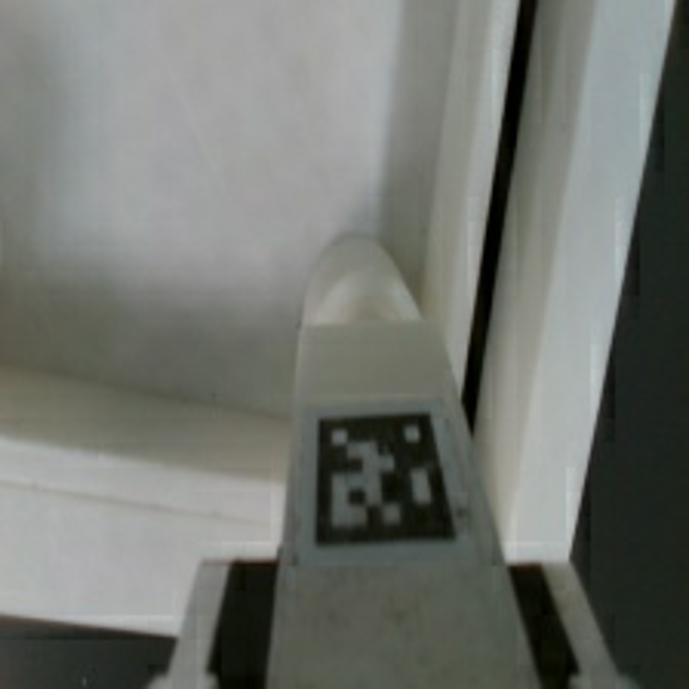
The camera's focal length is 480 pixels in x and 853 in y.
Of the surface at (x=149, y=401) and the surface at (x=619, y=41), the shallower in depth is the surface at (x=619, y=41).
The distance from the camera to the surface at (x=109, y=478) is 11.9 cm.
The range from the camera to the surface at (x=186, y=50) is 12.9 cm.
